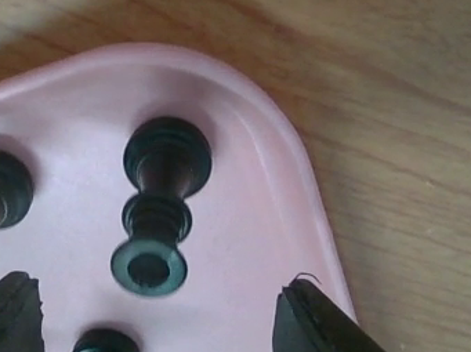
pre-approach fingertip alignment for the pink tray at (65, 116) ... 2.2 cm left; 2.0 cm up.
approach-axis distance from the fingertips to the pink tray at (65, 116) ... 3.5 cm.
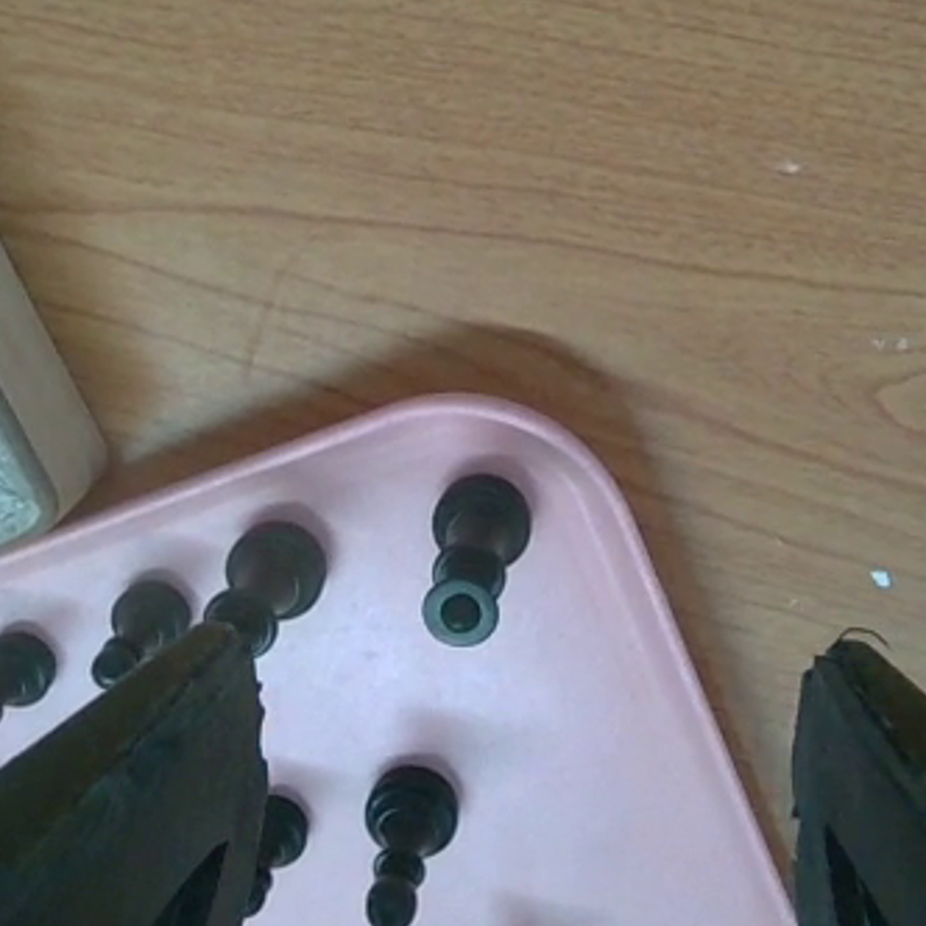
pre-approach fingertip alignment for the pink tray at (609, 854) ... 1.5 cm right; 13.3 cm down.
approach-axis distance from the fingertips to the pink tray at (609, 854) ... 8.7 cm.
